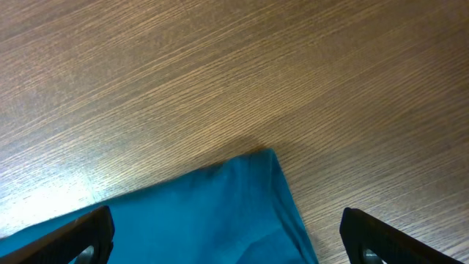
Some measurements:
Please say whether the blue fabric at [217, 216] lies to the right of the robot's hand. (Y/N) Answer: N.
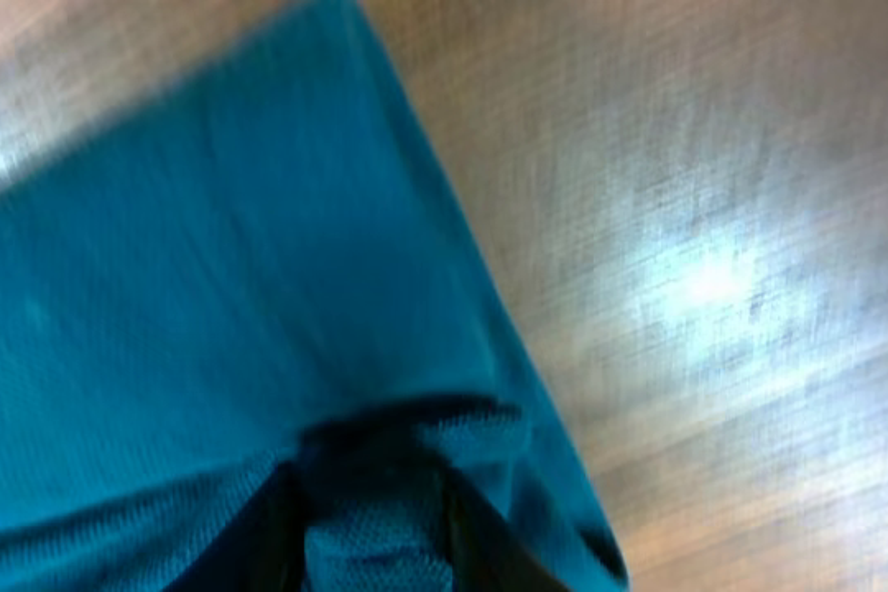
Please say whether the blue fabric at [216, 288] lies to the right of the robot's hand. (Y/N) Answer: N.
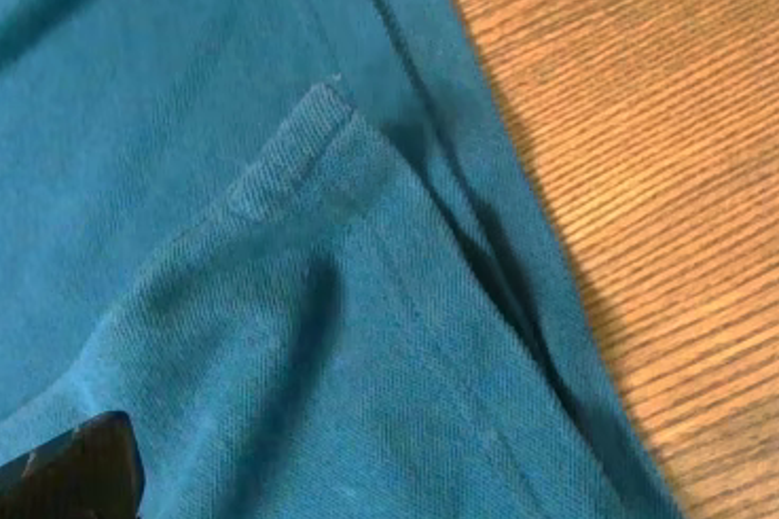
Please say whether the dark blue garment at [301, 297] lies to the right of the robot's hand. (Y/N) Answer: N.
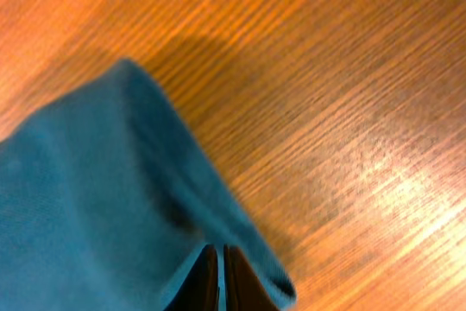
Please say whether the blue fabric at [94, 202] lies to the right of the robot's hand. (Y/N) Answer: N.
